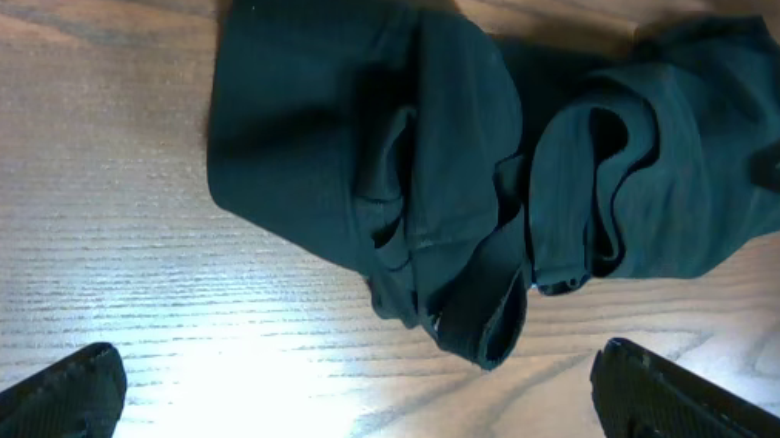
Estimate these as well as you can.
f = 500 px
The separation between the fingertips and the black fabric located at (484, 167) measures 0.136 m.
